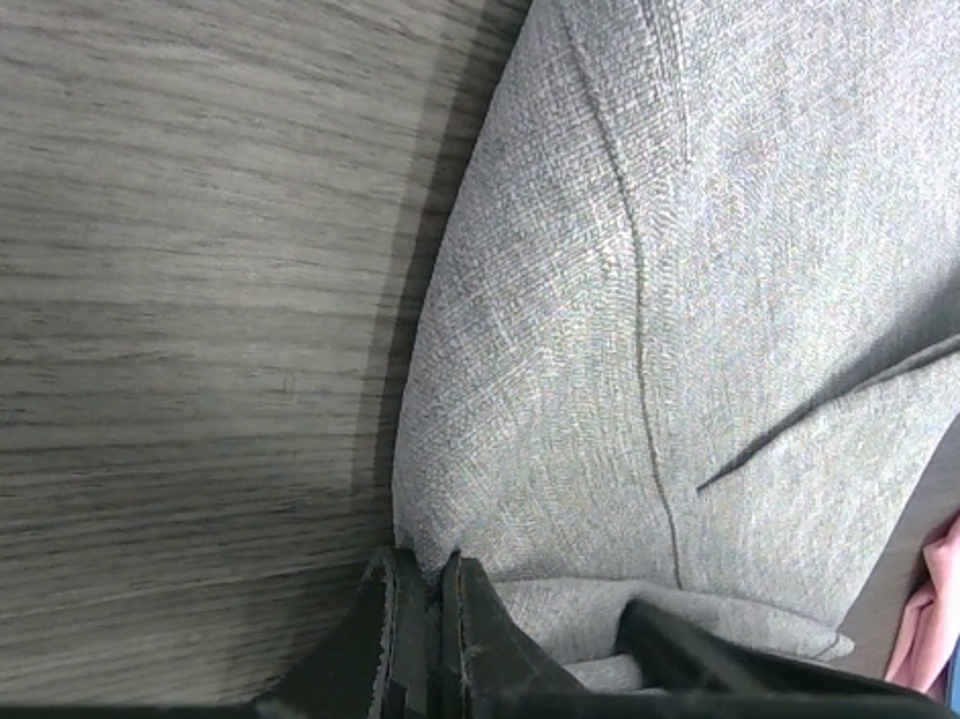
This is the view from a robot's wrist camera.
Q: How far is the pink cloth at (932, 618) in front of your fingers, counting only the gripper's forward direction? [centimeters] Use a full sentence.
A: In the gripper's forward direction, the gap from the tips to the pink cloth measures 9.8 cm.
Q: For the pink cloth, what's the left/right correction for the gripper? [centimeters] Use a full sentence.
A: Measured left/right from the fingertips, the pink cloth sits 22.7 cm right.
